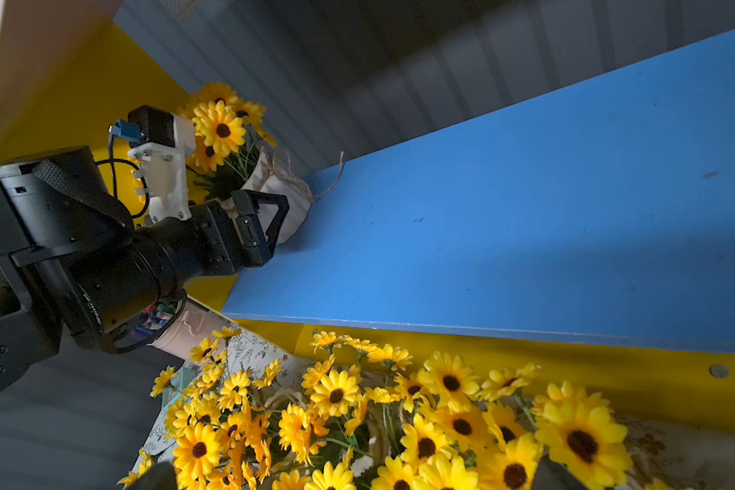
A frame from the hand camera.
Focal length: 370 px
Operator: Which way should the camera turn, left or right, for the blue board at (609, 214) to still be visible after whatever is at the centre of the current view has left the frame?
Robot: right
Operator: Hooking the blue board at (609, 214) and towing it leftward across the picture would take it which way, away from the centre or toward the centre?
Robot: toward the centre
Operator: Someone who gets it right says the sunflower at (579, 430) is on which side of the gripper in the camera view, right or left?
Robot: right
